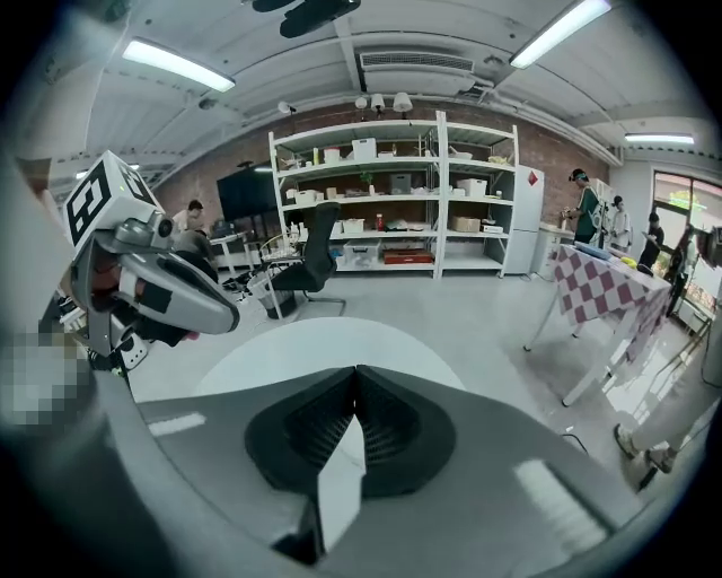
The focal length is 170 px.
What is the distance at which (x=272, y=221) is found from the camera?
8.710 feet

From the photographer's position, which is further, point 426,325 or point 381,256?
point 381,256

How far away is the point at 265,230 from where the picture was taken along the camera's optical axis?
246.5 centimetres

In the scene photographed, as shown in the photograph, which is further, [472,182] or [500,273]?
[500,273]

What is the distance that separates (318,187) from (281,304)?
1.795m

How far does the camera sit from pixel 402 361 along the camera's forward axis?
32.7 cm

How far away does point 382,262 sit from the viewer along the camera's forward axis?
222.8cm

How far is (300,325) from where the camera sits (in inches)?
17.71

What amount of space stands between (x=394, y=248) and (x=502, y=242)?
156.2 cm

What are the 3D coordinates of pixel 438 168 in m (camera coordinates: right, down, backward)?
(0.954, -1.400, -1.734)

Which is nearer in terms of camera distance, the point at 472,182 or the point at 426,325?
the point at 426,325

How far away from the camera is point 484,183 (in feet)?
5.365

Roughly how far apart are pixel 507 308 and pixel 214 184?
4.854 meters

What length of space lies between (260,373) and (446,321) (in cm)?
144.7

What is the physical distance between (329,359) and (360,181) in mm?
2462

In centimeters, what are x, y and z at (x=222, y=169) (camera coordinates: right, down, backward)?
(-250.0, -209.8, -228.1)

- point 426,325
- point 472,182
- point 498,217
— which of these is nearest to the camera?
point 426,325

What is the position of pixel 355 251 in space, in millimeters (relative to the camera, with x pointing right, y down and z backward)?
(-43, -404, -2054)

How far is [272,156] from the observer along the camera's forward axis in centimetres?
166.4

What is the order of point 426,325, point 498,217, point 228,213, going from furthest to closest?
1. point 228,213
2. point 498,217
3. point 426,325

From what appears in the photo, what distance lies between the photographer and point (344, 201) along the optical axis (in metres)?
1.878

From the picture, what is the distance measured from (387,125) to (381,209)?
111.0cm

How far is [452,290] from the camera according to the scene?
5.960 ft
